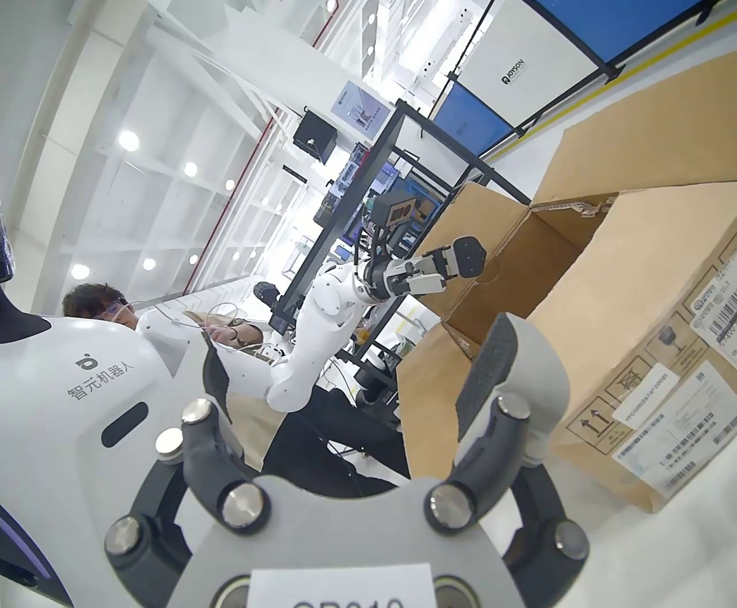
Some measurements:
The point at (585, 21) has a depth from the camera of 179.6 cm.
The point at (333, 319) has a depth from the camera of 50.5 cm.
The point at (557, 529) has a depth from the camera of 6.2 cm.
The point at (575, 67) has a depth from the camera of 219.0 cm.
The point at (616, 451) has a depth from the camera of 19.5 cm.
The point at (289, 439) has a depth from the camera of 93.5 cm.
